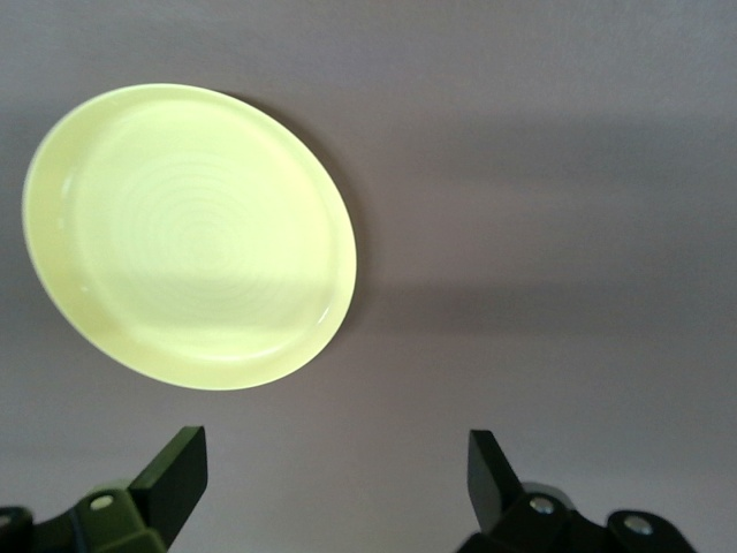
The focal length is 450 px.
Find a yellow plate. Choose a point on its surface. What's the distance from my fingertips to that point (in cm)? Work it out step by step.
Where the fingertips would meet: pixel (342, 440), depth: about 16.4 cm
Yellow plate: pixel (188, 229), depth: about 26.2 cm
Ahead = object depth - fingertip depth = 26.2 - 16.4 = 9.8 cm
Right of the fingertips: about -9.7 cm
Down from the fingertips: about -8.8 cm
Total distance = sqrt(ahead^2 + right^2 + down^2) = sqrt(9.8^2 + (-9.7)^2 + (-8.8)^2) = 16.4 cm
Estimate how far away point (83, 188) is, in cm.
24.9
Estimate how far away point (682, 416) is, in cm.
32.2
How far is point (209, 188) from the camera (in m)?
0.251
